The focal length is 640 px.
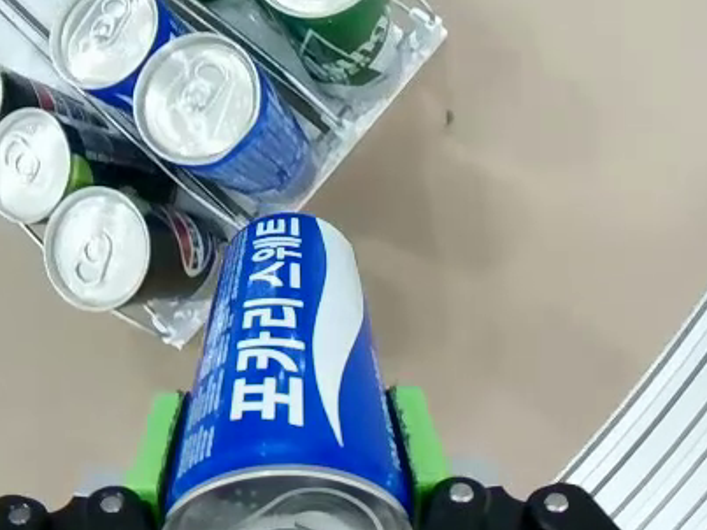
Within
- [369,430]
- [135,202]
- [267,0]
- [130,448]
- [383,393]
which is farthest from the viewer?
[130,448]

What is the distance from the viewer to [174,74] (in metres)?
0.229

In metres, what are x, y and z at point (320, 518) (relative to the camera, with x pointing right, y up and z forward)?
(-0.005, -0.046, 0.108)

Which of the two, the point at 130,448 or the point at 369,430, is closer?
the point at 369,430

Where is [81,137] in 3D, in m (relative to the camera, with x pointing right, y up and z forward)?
(-0.123, 0.057, 0.264)

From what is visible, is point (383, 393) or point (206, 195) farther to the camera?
point (206, 195)

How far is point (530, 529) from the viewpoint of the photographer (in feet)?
0.331

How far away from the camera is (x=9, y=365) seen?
39.2 centimetres

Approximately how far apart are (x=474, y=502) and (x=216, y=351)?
0.067 metres

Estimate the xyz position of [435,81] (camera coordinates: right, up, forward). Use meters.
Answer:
(0.050, 0.107, 0.360)

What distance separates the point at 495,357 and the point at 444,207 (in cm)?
9.0

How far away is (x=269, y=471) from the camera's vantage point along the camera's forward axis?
10.3 centimetres

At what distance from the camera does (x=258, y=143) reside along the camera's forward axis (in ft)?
0.814

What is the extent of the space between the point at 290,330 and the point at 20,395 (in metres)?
0.340

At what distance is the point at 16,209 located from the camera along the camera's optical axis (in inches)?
10.14

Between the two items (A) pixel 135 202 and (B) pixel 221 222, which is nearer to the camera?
(A) pixel 135 202

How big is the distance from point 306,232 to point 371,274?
0.179 meters

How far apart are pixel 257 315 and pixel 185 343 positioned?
0.786ft

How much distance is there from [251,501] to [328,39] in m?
0.198

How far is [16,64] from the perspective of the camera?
388 mm

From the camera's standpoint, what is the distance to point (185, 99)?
0.229 metres

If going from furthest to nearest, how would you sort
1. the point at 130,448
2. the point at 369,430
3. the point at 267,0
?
the point at 130,448
the point at 267,0
the point at 369,430

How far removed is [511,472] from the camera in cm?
35.2
